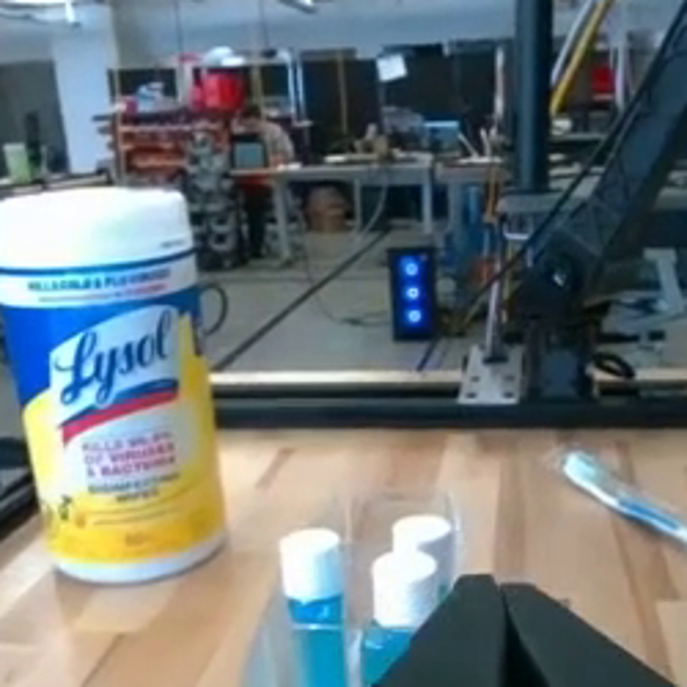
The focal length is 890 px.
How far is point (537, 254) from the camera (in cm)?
68.5
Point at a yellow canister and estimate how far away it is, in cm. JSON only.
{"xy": [89, 245], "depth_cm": 45.2}
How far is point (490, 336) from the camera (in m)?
0.75
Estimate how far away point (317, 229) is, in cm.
487.6
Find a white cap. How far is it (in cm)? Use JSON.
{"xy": [405, 575], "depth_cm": 31.3}
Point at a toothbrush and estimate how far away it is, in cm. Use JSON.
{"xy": [583, 468], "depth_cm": 62.9}
